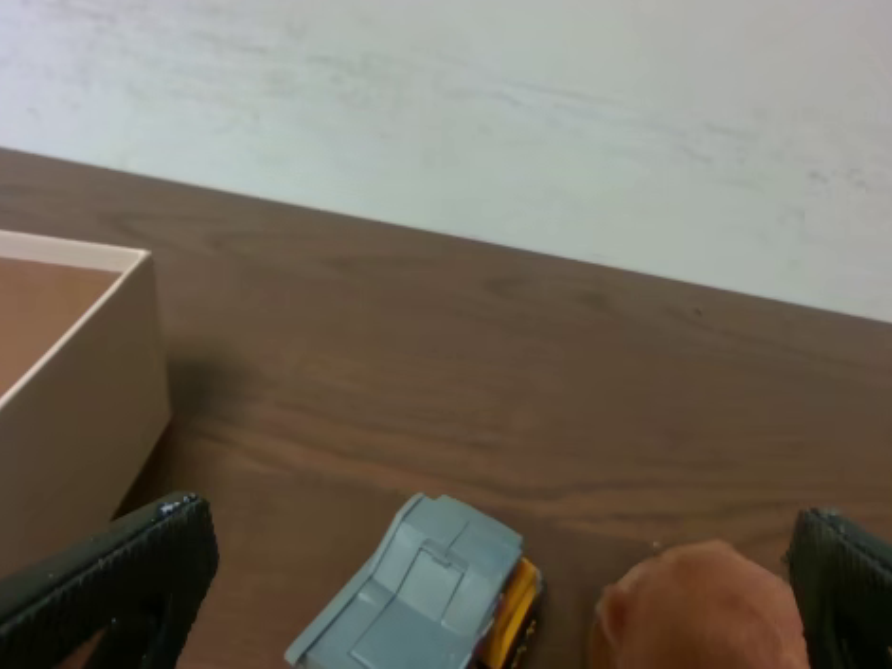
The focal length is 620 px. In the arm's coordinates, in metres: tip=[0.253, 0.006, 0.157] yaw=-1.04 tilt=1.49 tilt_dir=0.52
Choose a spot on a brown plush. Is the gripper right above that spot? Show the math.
Brown plush: at (701, 613)
Going straight down, the gripper lands: below the picture
Offset right in the picture ≈ 0.081 m
Offset up in the picture ≈ 0.066 m
Picture right, in the arm's axes = (cos(yaw), sin(yaw)) = (cos(-1.04), sin(-1.04)) = (0.506, -0.862)
Picture up, in the arm's axes = (-sin(yaw), cos(yaw)) = (0.862, 0.506)
Move = offset right · picture right + offset up · picture up = 0.081 · (0.506, -0.862) + 0.066 · (0.862, 0.506) = (0.098, -0.036) m
Goal = tip + move = (0.253, 0.006) + (0.098, -0.036) = (0.351, -0.030) m
Length of the move = √(0.098² + (-0.036)²) = 0.104 m
Lined up (within 0.02 m)? 0.104 ≥ 0.02, so no
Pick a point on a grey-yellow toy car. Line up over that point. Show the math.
Grey-yellow toy car: at (417, 594)
Going straight down, the gripper lands: below the picture
Offset right in the picture ≈ -0.014 m
Offset up in the picture ≈ 0.065 m
Picture right, in the arm's axes = (cos(yaw), sin(yaw)) = (cos(-1.04), sin(-1.04)) = (0.506, -0.862)
Picture up, in the arm's axes = (-sin(yaw), cos(yaw)) = (0.862, 0.506)
Move = offset right · picture right + offset up · picture up = -0.014 · (0.506, -0.862) + 0.065 · (0.862, 0.506) = (0.049, 0.045) m
Goal = tip + move = (0.253, 0.006) + (0.049, 0.045) = (0.302, 0.051) m
Length of the move = √(0.049² + 0.045²) = 0.067 m
Lined up already (within 0.02 m)? 0.067 ≥ 0.02, so no
